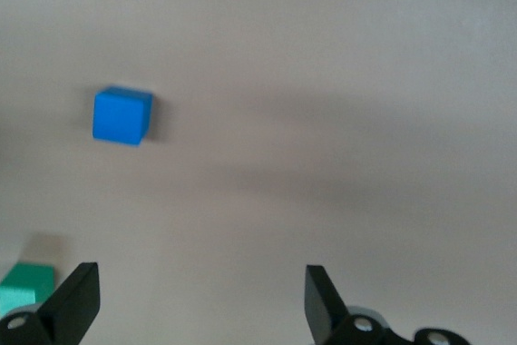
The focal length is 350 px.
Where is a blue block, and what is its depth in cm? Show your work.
Location: (121, 115)
Edge pixels: (117, 142), (125, 88)
Apparent span = sqrt((125 - 117)^2 + (142 - 88)^2) = 55 px
Real span: about 6.1 cm
Depth = focal length * real span / apparent span = 350 * 6.1 / 55 = 38.8 cm
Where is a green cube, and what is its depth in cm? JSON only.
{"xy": [25, 285], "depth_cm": 44.9}
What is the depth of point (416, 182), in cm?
45.4
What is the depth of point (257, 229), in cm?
47.1
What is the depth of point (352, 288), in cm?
51.2
